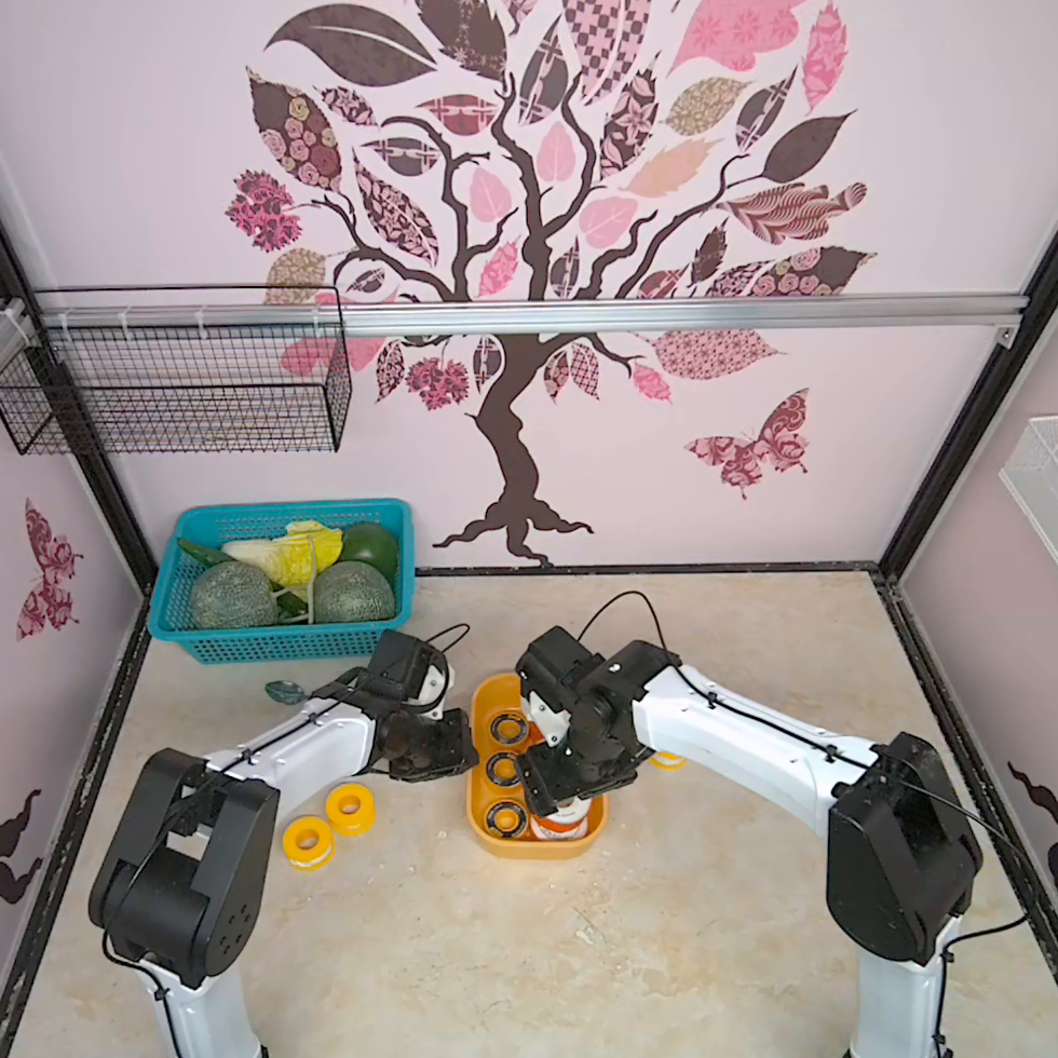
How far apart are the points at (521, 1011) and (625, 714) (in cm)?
38.9
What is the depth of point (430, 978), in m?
0.848
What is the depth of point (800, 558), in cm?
127.9
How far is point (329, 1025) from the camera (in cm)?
83.0
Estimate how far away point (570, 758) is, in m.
0.766
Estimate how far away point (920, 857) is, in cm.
52.0
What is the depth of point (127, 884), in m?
0.501
